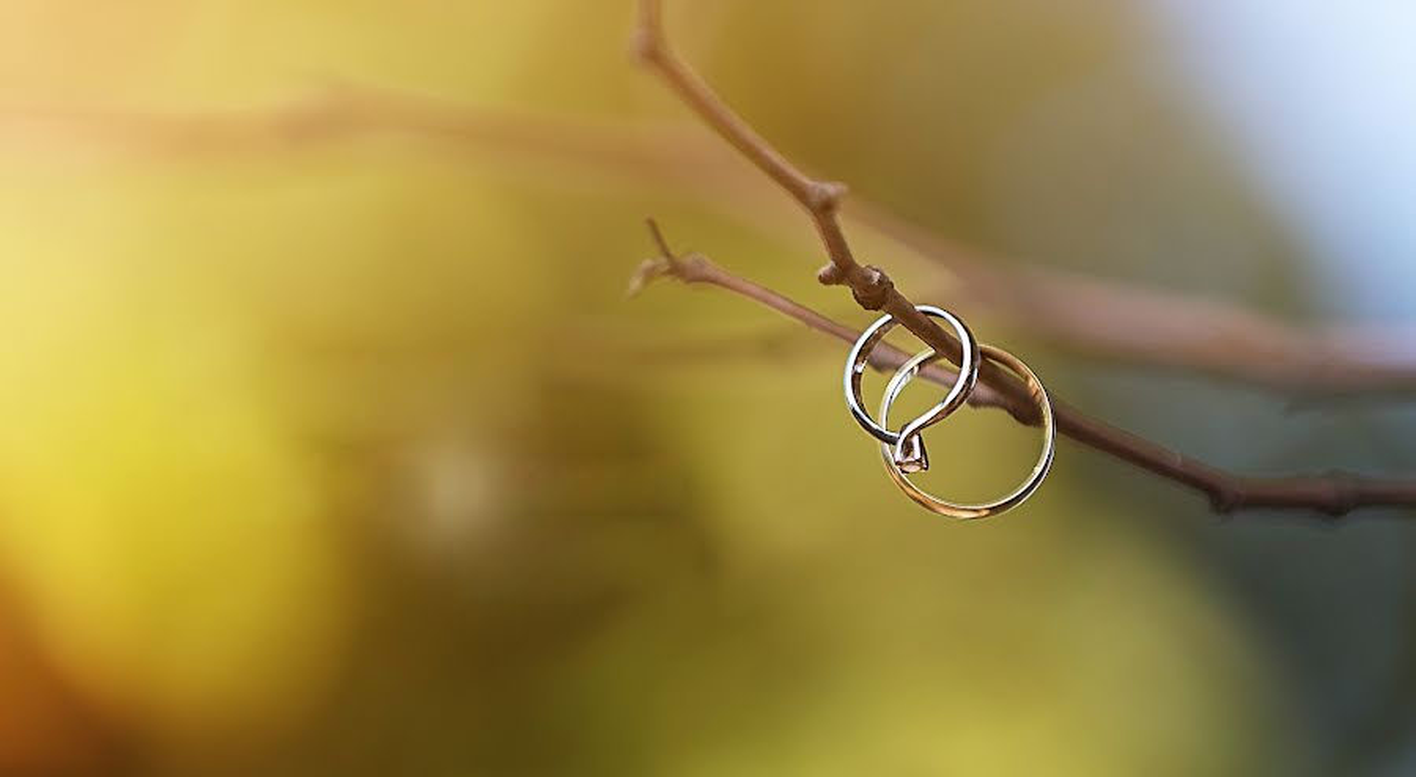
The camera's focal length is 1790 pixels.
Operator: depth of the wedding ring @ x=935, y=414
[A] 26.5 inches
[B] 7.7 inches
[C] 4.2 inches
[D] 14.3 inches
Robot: [B]
